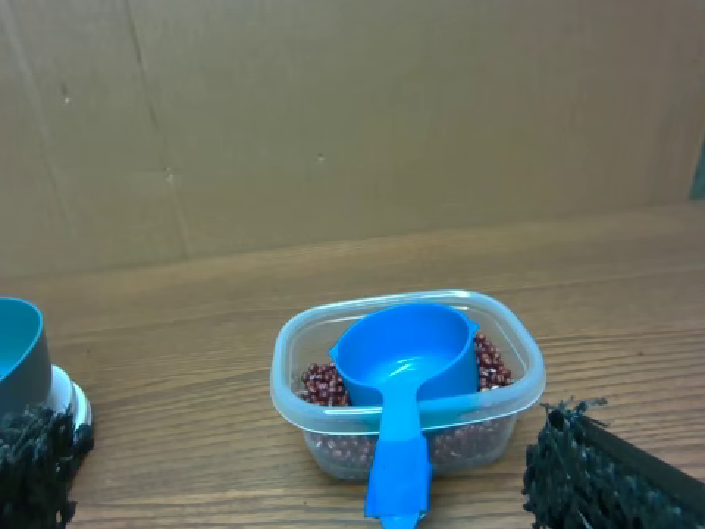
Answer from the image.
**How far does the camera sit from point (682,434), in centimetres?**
About 31.1 centimeters

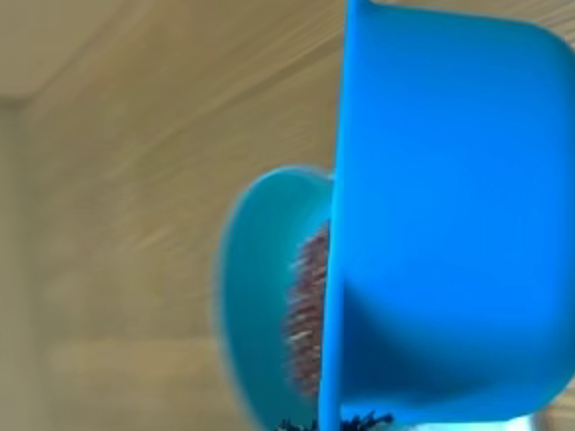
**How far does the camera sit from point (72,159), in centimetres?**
About 89.9 centimeters

